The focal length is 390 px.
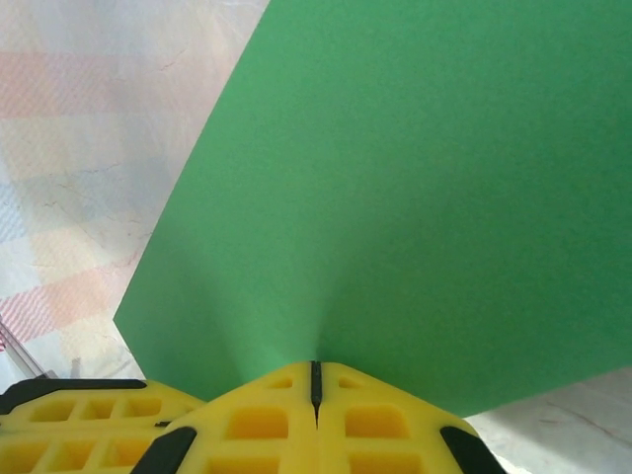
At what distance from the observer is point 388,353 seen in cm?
8.8

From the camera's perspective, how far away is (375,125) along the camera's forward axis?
7.8 cm

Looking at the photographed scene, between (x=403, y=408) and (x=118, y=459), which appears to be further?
(x=118, y=459)

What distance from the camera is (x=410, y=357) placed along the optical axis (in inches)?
3.34

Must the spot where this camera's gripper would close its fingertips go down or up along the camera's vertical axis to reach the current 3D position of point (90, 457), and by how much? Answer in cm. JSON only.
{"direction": "down", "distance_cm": 2.0}

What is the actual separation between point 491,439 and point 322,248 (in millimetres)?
60

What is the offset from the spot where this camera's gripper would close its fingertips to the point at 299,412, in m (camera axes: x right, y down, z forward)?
(-0.004, -0.005, -0.025)

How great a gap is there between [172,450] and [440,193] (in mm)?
63

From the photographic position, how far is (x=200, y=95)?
0.12 m

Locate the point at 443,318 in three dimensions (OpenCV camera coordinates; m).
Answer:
(0.027, 0.016, 0.079)

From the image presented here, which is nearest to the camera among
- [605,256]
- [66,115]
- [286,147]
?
[605,256]

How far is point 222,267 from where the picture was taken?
0.12m

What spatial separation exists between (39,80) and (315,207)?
196 mm

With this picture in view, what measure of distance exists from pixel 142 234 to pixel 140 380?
7.1 centimetres

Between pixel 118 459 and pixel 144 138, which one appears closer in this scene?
pixel 118 459

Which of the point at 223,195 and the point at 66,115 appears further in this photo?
the point at 66,115

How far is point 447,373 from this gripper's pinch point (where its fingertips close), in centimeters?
3.0

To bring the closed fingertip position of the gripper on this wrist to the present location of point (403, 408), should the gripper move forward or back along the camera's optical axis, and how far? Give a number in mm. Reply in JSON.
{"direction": "back", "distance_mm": 24}

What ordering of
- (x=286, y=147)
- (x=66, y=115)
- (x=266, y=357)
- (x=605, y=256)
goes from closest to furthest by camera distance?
(x=605, y=256) → (x=286, y=147) → (x=266, y=357) → (x=66, y=115)

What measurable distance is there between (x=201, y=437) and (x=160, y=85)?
117 mm

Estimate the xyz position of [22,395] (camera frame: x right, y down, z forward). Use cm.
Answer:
(-8.8, 4.8, 11.7)

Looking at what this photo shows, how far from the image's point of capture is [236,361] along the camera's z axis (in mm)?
125

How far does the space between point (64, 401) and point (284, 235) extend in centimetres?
8.7

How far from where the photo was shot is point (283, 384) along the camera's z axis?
0.263ft

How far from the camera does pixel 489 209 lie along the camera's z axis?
0.07m

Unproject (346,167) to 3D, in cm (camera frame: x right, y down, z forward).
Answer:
(0.7, -1.5, 8.3)

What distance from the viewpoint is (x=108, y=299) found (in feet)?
0.77
